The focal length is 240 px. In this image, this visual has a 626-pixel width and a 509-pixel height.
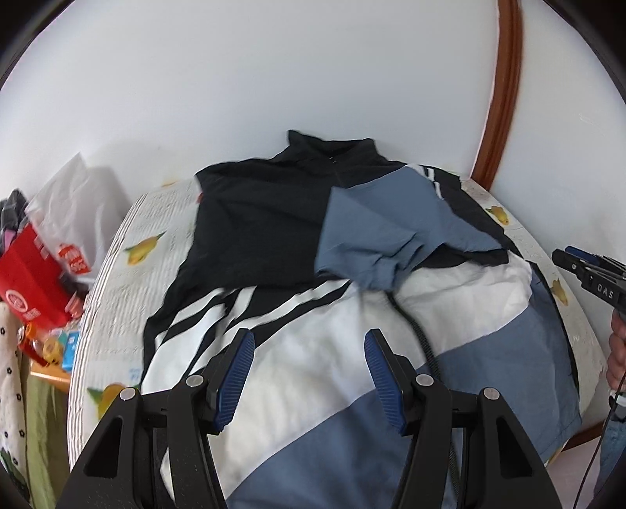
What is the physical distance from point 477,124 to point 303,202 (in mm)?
608

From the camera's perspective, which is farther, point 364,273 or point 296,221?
point 296,221

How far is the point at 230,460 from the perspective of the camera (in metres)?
0.14

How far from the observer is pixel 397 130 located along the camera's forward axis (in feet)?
1.58

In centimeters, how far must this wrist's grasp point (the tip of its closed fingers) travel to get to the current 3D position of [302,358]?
8.3

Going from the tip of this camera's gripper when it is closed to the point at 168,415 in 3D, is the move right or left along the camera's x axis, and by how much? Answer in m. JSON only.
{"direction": "left", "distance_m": 0.042}

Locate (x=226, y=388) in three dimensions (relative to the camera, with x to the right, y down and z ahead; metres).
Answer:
(-0.029, 0.041, 0.073)

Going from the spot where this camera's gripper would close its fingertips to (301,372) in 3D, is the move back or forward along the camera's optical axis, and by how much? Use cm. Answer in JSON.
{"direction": "forward", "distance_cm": 6.3}

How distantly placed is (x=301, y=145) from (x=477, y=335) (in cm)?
44.4

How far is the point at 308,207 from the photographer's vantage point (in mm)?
342

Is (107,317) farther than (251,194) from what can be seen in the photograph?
No

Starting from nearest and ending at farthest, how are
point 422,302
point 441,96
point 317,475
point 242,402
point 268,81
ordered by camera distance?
point 317,475, point 242,402, point 422,302, point 268,81, point 441,96

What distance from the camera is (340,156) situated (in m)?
0.49

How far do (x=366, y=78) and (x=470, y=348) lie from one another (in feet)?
1.71

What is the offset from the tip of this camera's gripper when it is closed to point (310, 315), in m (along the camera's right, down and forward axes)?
(0.000, 0.009, 0.103)

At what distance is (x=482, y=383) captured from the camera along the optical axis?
174 mm

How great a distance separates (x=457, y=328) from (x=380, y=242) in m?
0.13

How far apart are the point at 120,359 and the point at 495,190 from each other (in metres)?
0.95

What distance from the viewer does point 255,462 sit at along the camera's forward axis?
14.7 centimetres

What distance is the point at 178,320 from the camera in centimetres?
22.2

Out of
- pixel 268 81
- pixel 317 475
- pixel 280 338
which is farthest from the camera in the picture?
pixel 268 81

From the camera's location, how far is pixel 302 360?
0.20 meters

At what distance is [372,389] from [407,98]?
582mm

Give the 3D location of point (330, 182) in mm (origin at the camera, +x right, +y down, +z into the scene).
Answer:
(38, -171, 442)

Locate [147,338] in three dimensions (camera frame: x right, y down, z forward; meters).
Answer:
(-0.172, 0.071, 0.205)

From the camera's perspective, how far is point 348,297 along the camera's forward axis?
25.1 cm
